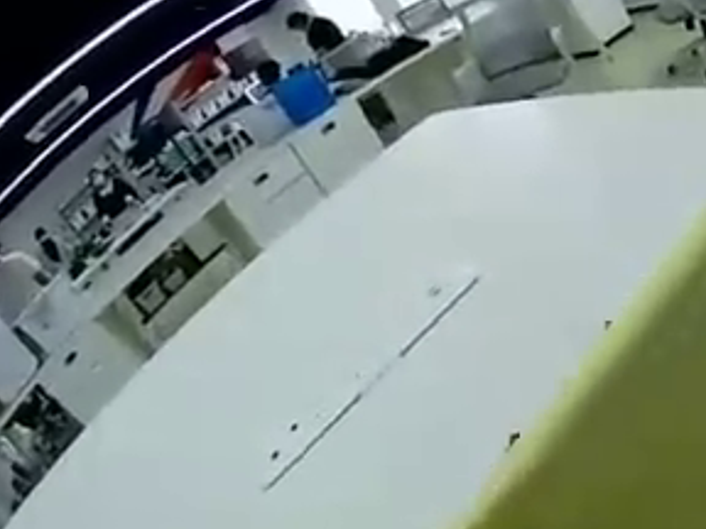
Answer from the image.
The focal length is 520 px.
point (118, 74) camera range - 533 cm
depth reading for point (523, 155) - 69 cm
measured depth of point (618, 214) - 45 cm
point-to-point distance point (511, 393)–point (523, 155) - 43 cm
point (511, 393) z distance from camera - 36 cm
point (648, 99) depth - 62 cm
